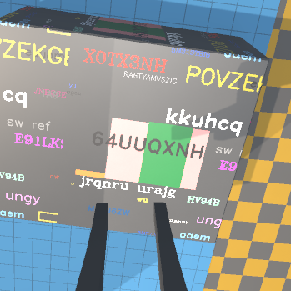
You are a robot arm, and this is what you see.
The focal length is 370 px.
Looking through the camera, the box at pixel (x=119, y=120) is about 21.0 cm away.
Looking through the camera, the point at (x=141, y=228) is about 24.6 cm away.
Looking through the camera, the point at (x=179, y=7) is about 24.0 cm away.
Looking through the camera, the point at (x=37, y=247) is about 33.5 cm away.
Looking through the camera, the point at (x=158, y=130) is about 21.4 cm away.
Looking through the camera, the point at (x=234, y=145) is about 21.9 cm away.
